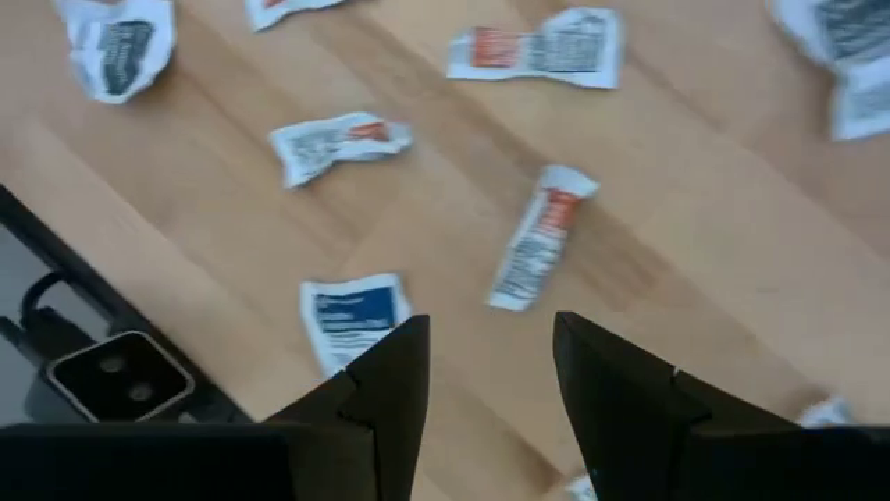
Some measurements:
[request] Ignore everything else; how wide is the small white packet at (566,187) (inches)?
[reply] 0.7 in.
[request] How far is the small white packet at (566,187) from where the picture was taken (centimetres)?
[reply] 16.8 cm.
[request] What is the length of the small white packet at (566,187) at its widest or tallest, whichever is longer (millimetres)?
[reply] 58 mm.
